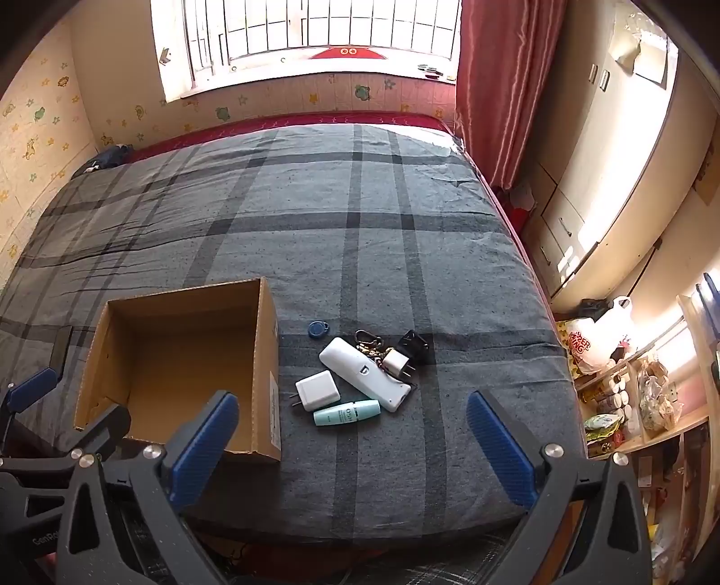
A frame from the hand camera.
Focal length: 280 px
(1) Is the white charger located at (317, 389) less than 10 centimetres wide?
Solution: Yep
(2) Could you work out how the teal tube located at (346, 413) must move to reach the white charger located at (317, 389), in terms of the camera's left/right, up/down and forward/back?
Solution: Left 4.0 centimetres, up 2.8 centimetres, forward 1.8 centimetres
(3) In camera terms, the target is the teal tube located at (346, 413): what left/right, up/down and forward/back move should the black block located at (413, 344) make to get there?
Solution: Left 9.5 centimetres, down 8.5 centimetres, back 4.8 centimetres
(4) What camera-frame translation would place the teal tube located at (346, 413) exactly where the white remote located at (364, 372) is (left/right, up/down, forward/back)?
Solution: Right 2.4 centimetres, up 4.7 centimetres, forward 3.9 centimetres
